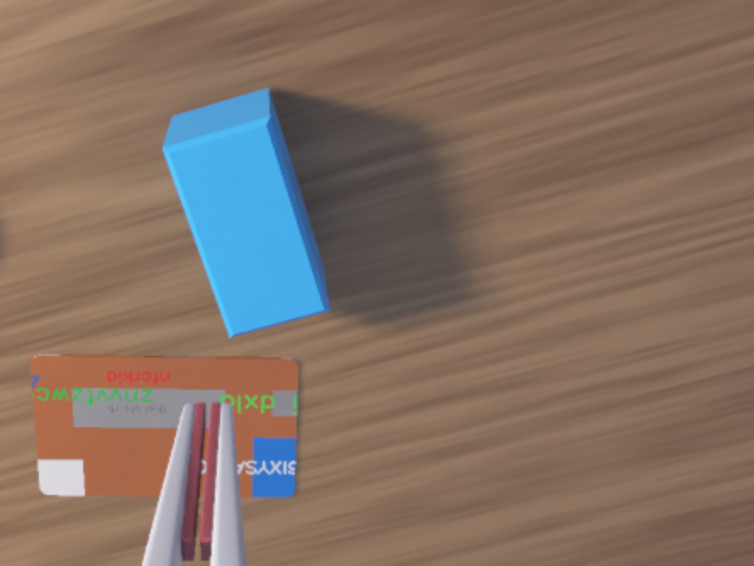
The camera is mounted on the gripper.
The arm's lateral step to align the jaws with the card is 3 cm to the left.
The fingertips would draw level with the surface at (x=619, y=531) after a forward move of 10 cm.
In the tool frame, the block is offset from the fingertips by 1 cm to the right, 2 cm up and 6 cm forward.
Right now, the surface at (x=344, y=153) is 10 cm from the gripper tips.
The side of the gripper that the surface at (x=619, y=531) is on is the right.
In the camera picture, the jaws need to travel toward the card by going down.
